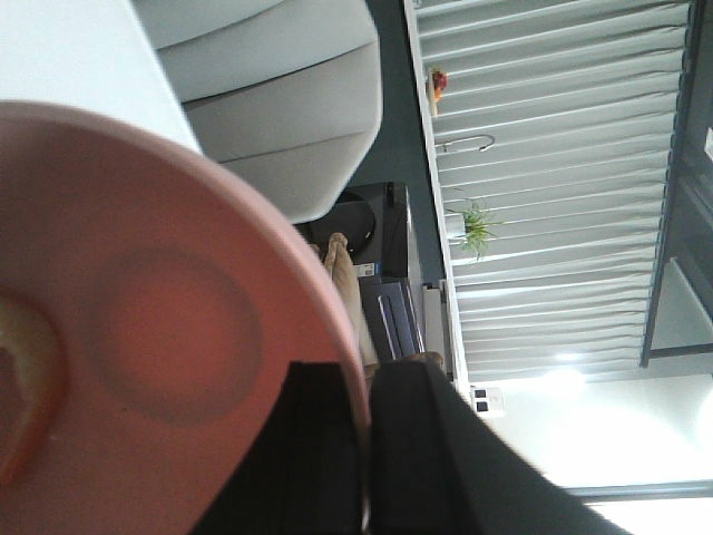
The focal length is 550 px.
I want to know how far point <129, 258> is from the camera. Report lengths in cm.
15.7
Which is the closer of the two, point <272, 30> or point <19, 65>?
point <19, 65>
Would you say point <48, 477> sits under 7 centimetres away from the camera? (yes/no)
no
